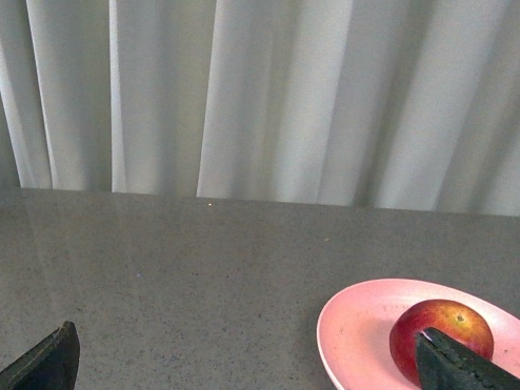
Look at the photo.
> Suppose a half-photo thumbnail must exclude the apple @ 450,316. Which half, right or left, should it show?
Left
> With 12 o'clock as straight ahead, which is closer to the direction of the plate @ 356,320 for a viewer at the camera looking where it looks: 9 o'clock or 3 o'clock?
3 o'clock
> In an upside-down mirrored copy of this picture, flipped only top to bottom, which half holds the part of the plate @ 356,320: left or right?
Right
